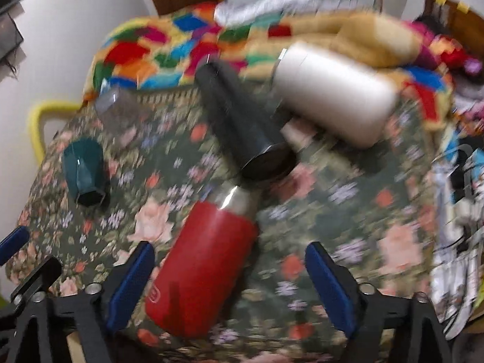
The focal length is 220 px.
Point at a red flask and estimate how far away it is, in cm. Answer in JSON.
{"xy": [197, 277], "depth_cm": 14.0}
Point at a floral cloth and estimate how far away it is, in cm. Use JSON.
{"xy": [366, 204], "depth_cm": 18.7}
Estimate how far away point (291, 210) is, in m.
0.20
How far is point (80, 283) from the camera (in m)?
0.22
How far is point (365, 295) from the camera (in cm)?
6.4
